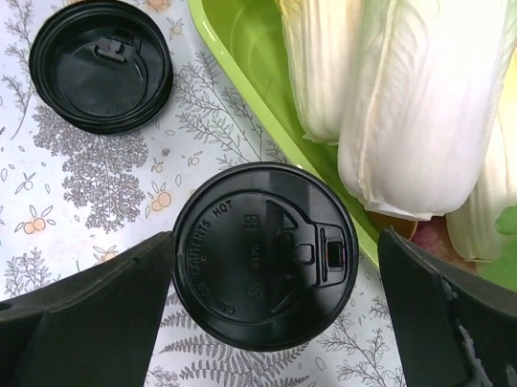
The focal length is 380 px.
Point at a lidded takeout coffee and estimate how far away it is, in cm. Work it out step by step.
Position in the image: (258, 274)
Opposite edges: (266, 162), (266, 351)
Size in the image = 351 - 162 = 189 px
Physical size: about 8.5 cm
Distance from the camera = focal length * physical size / size in the image = 380 * 8.5 / 189 = 17.1 cm
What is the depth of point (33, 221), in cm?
28.4
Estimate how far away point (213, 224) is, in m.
0.172
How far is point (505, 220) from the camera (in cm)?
17.3
